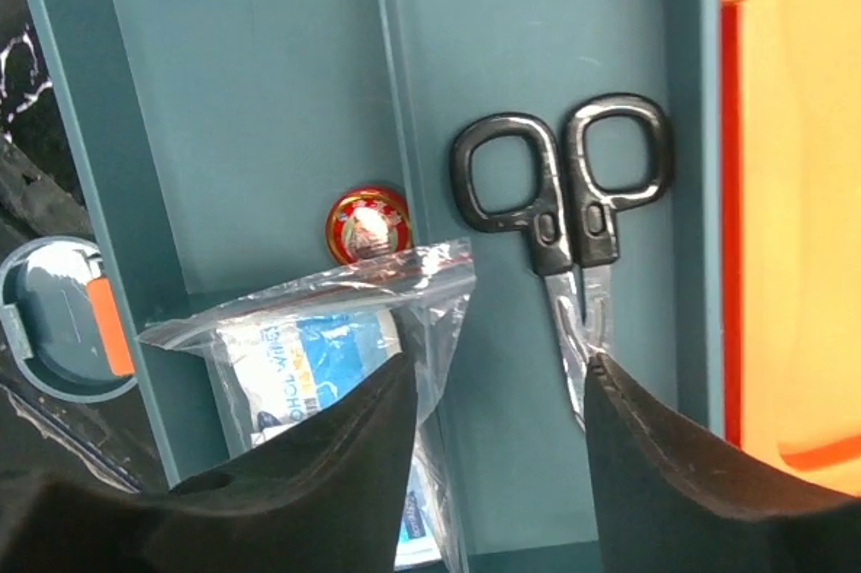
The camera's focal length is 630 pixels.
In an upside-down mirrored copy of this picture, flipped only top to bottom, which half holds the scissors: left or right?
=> Right
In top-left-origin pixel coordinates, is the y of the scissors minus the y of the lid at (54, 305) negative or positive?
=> Negative
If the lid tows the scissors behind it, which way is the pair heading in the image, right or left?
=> Left
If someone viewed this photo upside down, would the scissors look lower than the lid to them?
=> Yes
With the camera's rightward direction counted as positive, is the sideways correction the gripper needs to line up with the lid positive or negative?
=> Negative
